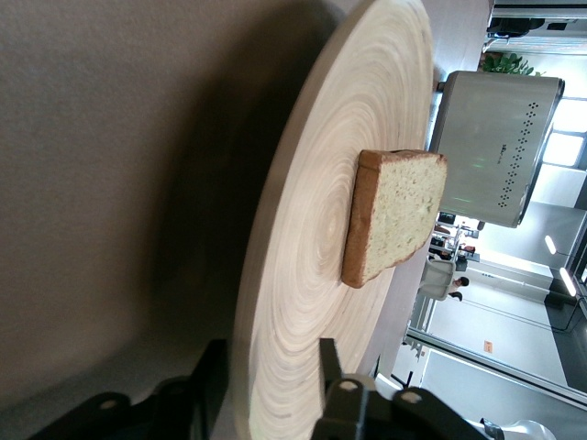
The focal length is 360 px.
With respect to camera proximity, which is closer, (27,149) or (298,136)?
(27,149)

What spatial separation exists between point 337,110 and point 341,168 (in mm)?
46

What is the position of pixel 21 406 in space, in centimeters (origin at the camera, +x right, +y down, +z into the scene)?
(-8.1, 5.4, 10.4)

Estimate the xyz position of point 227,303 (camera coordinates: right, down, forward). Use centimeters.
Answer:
(-3.7, 4.3, 18.9)

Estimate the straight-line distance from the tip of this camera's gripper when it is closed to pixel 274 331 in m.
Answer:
0.03

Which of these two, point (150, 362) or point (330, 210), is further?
point (330, 210)

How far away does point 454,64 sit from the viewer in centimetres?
68.0

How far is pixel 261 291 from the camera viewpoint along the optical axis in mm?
127

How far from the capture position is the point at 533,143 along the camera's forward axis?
528mm

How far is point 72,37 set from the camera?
9.2 cm

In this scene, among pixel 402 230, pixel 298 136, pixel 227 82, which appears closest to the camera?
pixel 298 136

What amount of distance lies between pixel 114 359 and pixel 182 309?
1.33 inches

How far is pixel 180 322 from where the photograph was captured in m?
0.16

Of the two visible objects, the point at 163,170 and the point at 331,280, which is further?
the point at 331,280

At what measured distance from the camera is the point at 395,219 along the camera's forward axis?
0.30 m

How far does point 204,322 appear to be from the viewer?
0.576ft

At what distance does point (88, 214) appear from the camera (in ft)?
0.36

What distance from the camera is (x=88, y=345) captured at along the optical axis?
0.395 ft

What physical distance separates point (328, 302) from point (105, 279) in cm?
19.1

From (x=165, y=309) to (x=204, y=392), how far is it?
41 mm

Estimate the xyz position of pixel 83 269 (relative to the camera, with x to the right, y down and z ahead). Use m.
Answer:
(-0.068, 0.015, 0.112)

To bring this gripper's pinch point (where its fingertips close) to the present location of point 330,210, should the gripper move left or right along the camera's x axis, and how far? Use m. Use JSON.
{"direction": "right", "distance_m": 0.034}

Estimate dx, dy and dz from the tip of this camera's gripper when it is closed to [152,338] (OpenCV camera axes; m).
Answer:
(-0.049, -0.015, -0.018)

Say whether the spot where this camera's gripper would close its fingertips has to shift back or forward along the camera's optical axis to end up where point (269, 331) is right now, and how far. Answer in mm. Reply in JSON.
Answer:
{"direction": "forward", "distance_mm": 23}

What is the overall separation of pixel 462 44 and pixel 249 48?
71.8 cm

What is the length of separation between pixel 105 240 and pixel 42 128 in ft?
0.13

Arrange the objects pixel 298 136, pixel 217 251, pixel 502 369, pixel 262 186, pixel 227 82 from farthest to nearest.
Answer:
pixel 502 369 → pixel 262 186 → pixel 217 251 → pixel 227 82 → pixel 298 136
